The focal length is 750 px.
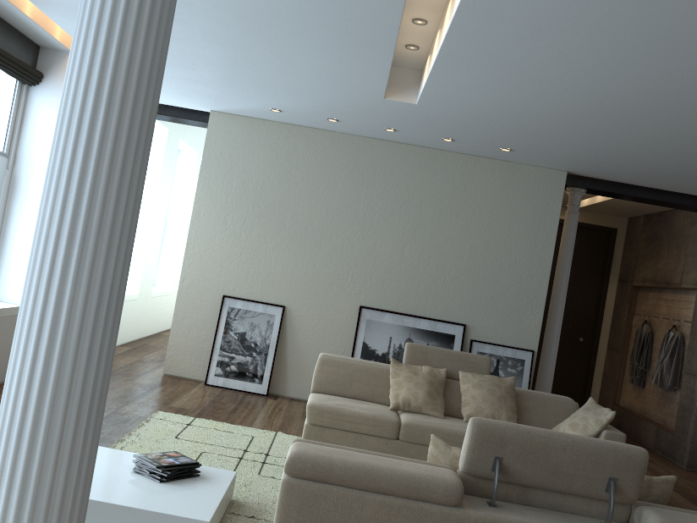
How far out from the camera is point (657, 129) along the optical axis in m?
5.91

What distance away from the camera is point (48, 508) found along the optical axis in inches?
48.7

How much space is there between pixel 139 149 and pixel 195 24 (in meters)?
4.21

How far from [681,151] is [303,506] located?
4944mm

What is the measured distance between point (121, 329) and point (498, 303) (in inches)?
193

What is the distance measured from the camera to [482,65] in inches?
198

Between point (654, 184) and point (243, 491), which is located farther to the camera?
point (654, 184)

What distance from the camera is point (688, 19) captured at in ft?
12.3

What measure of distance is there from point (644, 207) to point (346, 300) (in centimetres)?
445

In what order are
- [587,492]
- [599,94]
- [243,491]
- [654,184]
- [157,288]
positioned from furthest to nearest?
[157,288] > [654,184] > [599,94] > [243,491] > [587,492]

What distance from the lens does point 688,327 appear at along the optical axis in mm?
9022

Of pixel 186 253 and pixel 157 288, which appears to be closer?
pixel 186 253

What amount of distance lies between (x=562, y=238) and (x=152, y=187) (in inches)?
217

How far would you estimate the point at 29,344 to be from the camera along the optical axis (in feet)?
4.05

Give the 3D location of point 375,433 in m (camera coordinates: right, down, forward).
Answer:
(0.21, 1.39, 6.08)

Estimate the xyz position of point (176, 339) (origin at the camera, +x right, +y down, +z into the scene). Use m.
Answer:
(-1.91, 0.87, 8.29)

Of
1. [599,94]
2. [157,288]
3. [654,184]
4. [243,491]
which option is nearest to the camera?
[243,491]

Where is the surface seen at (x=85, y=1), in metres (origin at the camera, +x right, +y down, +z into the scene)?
(-0.45, -0.44, 1.26)

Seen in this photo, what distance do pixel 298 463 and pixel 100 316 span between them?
2032mm

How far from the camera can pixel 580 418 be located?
20.7 feet

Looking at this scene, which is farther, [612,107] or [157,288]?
[157,288]

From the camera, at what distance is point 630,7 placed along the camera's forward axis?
12.1ft

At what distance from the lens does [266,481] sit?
4.97 meters
